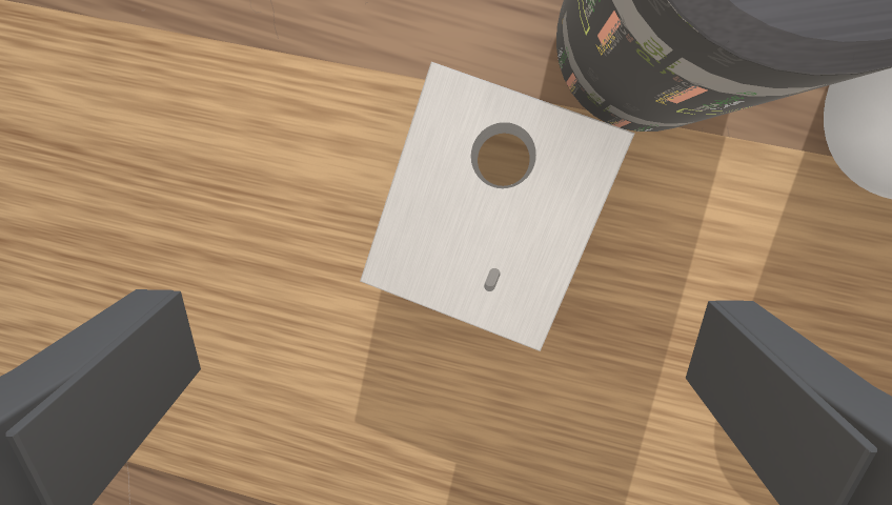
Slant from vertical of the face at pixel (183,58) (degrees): 90
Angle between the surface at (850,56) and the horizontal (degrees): 45
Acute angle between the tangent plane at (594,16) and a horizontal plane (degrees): 90
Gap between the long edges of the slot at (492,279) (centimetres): 0.4
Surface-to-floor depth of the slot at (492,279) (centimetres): 0.8
